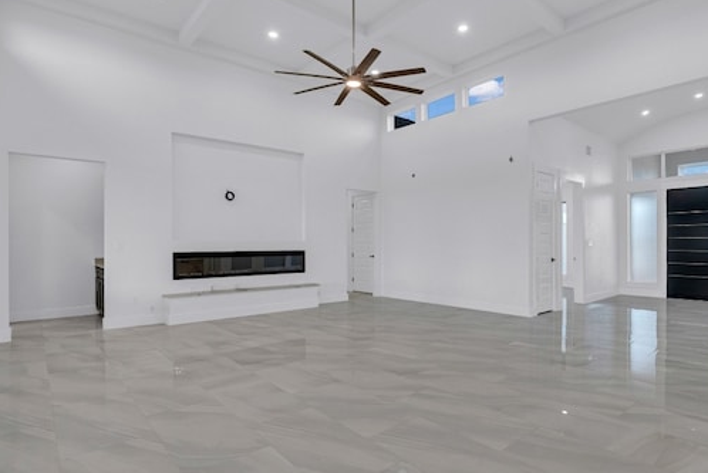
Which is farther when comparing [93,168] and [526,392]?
[93,168]

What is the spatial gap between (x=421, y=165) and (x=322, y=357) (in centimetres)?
544

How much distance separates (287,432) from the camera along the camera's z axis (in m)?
2.85

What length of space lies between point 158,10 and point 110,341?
4703 mm

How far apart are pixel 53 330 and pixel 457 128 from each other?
7352mm

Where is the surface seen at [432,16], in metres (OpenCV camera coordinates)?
(1.18, -3.24, 6.34)

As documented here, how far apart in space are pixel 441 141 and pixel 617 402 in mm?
6284

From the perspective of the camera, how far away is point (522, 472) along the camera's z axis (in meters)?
2.25

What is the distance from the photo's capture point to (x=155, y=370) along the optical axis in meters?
4.36

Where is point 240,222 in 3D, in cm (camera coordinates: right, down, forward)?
(-204, -25, 805)

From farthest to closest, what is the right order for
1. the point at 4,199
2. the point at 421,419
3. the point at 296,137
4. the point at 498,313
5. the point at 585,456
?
the point at 296,137, the point at 498,313, the point at 4,199, the point at 421,419, the point at 585,456

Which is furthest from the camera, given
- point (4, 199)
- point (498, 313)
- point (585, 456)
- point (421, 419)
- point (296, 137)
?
point (296, 137)

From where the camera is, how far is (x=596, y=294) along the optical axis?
28.7ft

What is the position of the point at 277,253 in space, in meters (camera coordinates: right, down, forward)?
(-1.43, 0.33, 8.37)

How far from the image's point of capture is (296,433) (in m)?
2.83

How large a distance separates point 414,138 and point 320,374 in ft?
20.8

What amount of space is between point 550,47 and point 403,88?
300cm

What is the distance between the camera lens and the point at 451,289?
27.2 feet

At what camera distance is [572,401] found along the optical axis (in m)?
3.22

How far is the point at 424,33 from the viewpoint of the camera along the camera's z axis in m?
6.85

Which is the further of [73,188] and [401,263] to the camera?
[401,263]

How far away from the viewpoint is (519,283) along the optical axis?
708 cm
